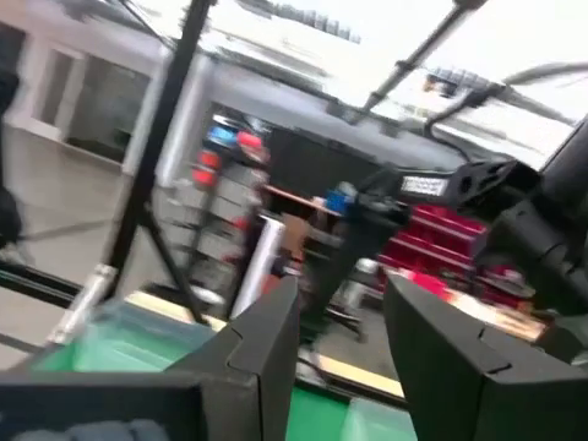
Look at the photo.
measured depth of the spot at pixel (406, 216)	23 inches
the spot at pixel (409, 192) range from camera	20 inches
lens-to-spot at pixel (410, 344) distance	3 inches
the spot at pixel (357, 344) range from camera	126 inches
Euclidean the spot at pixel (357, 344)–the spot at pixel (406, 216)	111 inches
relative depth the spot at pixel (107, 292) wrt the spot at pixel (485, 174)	13 inches
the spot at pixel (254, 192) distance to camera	104 inches
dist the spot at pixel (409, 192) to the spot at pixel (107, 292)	21 inches
